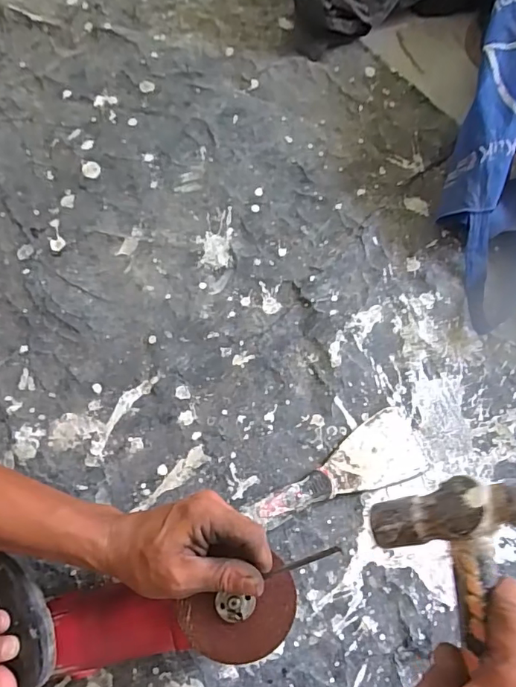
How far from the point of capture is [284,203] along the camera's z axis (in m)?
0.566

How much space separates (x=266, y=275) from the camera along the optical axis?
531mm

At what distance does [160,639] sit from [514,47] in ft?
1.995

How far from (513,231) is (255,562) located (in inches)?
16.61

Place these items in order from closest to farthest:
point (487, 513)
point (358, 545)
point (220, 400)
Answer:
1. point (487, 513)
2. point (358, 545)
3. point (220, 400)

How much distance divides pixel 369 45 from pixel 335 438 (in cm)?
46.4

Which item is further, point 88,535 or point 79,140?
point 79,140

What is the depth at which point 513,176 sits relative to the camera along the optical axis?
0.545 m

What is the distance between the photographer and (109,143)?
0.613 meters

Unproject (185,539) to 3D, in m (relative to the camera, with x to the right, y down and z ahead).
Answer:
(-0.049, 0.141, 0.325)

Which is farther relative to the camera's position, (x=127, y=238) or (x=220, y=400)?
(x=127, y=238)

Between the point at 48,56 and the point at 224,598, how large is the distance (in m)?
0.629

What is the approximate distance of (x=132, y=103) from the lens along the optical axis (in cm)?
63.2

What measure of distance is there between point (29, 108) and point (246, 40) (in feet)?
0.851

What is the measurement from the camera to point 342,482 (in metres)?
0.439

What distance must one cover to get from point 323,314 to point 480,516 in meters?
0.292

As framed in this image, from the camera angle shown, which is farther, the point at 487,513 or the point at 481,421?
the point at 481,421

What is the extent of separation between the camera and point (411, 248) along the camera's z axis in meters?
0.536

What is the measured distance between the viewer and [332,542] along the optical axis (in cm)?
42.5

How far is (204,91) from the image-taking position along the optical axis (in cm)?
63.2

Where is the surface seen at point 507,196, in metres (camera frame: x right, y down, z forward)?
(0.271, -0.146, 0.544)

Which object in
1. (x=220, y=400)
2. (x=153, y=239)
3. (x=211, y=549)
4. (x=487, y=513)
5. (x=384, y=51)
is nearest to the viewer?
(x=487, y=513)

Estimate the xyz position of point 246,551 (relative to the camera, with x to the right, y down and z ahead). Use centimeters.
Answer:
(-0.7, 15.1, 32.4)
